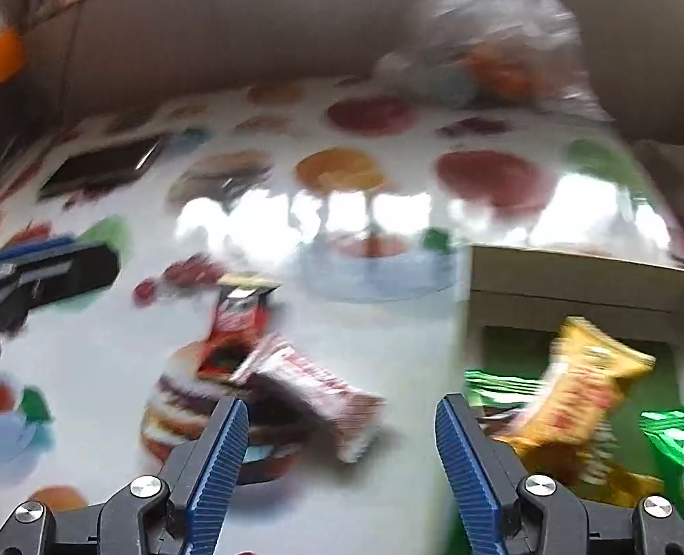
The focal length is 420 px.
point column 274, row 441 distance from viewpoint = 18.6 cm
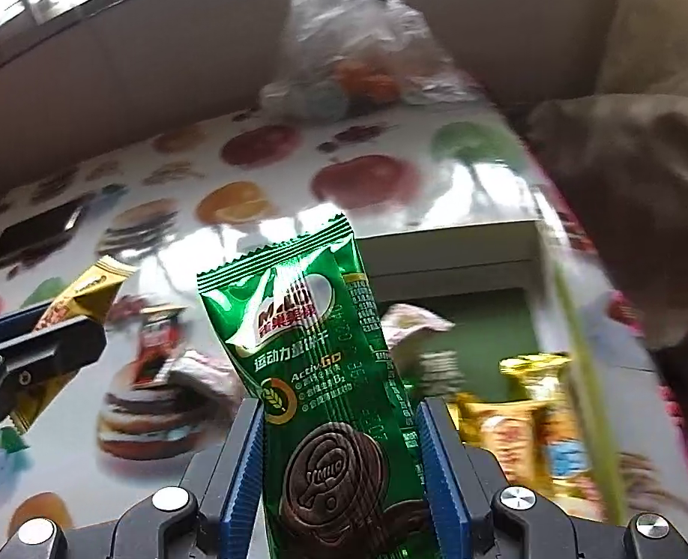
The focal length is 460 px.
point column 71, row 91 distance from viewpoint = 55.8 cm
